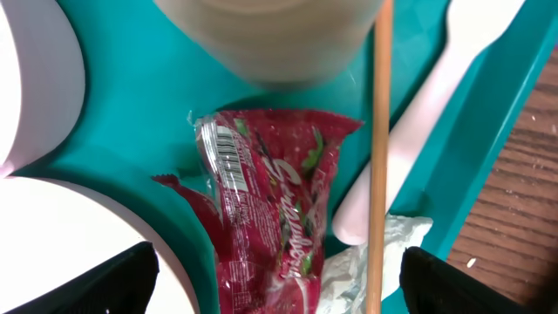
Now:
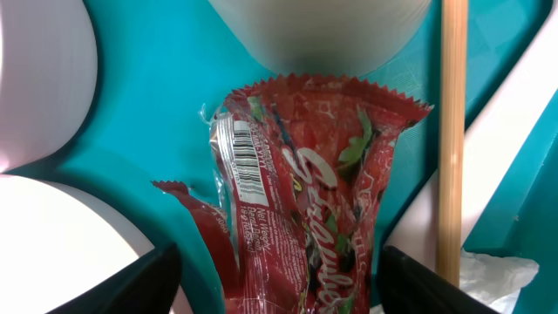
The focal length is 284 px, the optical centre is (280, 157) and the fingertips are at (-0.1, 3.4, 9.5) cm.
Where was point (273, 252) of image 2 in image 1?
[252, 225]
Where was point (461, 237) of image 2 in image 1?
[386, 208]
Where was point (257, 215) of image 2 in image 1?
[238, 197]
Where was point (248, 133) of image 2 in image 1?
[230, 137]
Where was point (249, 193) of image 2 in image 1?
[231, 181]
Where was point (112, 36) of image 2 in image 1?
[97, 47]
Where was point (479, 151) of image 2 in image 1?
[398, 147]
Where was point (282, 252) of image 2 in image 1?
[259, 225]
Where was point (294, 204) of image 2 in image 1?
[269, 191]
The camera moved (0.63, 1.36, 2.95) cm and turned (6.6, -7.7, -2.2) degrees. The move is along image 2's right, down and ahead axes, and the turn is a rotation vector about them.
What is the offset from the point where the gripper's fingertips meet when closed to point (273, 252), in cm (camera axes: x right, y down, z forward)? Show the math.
In image 1: (252, 225)
Lens distortion: small
Corrected for the turn = (252, 225) rotated by (-6.6, 7.7, 2.2) degrees = (287, 260)
Parallax in x = 287 - 273 = 14 px
Pixels from centre = 287 - 280 = 7 px
Depth = (focal length * move right - pixels from centre * move ahead) / parallax = (284 * 0.63 - 7 * 2.95) / 14 = (178.92 - 20.65) / 14 = 158.27 / 14 = 11.3 cm
Right of the camera = (x - centre x) * depth / focal length = (273 - 280) * 11.3 / 284 = -0.3 cm
Down from the camera = (y - centre y) * depth / focal length = (252 - 157) * 11.3 / 284 = 3.8 cm
Offset = (right, down, depth) - fingertips = (-0.3, 3.8, 11.3) - (-0.1, 3.4, 9.5) = (-0.2, 0.4, 1.8) cm
Between the fingers? maybe
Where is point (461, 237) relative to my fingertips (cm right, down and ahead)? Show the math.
In image 1: (386, 208)
Lens distortion: small
Corrected for the turn = (386, 208) rotated by (-6.6, 7.7, 2.2) degrees = (433, 252)
Parallax in x = 433 - 461 = -28 px
Pixels from centre = 433 - 280 = 153 px
Depth = (focal length * move right - pixels from centre * move ahead) / parallax = (284 * 0.63 - 153 * 2.95) / (-28) = (178.92 - 451.35) / (-28) = -272.43 / (-28) = 9.7 cm
Right of the camera = (x - centre x) * depth / focal length = (461 - 280) * 9.7 / 284 = 6.2 cm
Down from the camera = (y - centre y) * depth / focal length = (237 - 157) * 9.7 / 284 = 2.7 cm
Offset = (right, down, depth) - fingertips = (6.2, 2.7, 9.7) - (-0.1, 3.4, 9.5) = (6.3, -0.7, 0.2) cm
Between the fingers? no
